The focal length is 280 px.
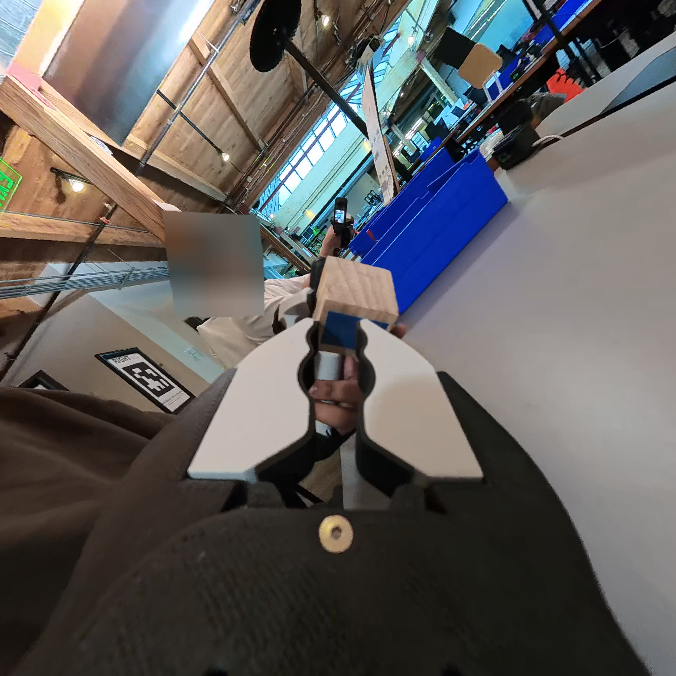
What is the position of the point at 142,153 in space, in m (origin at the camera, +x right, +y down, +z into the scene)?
(-2.200, -2.077, 3.197)

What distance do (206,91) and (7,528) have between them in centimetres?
495.8

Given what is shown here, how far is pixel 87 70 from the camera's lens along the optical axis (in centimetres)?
180.6

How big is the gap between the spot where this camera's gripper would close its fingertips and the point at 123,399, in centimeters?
446.9

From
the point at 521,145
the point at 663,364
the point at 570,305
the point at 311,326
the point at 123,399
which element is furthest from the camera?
the point at 123,399

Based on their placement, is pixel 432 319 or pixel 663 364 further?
pixel 432 319

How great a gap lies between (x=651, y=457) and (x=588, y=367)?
63 mm

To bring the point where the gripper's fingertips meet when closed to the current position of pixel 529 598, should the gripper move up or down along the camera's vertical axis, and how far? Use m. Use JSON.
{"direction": "down", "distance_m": 0.047}

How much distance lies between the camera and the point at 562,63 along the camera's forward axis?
6.603ft

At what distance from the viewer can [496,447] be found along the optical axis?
2.81 inches

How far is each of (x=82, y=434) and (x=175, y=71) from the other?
434.8 centimetres

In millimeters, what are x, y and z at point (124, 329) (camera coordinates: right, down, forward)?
(-2859, -116, 3803)

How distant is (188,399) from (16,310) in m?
4.020

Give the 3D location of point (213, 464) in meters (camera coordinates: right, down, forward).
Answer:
(-0.029, 0.029, 0.065)

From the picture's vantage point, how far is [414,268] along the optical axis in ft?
1.603

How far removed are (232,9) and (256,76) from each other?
4.359 ft

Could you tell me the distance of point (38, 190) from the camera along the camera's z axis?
9.398 ft

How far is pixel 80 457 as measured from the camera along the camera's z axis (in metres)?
0.282

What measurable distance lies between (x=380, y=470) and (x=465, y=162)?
0.538 metres

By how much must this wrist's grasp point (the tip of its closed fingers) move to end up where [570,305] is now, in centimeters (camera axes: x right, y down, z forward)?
(18.4, -1.9, 7.8)

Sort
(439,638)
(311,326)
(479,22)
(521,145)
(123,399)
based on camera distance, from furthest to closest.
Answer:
(479,22)
(123,399)
(521,145)
(311,326)
(439,638)

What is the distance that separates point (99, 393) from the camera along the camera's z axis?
3668mm

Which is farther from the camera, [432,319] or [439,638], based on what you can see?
[432,319]

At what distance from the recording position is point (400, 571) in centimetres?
4.6

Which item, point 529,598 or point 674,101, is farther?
point 674,101

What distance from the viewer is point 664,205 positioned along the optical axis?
0.219 metres

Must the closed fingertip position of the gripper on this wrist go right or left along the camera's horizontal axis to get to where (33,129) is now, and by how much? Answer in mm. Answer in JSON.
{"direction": "left", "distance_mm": 1787}
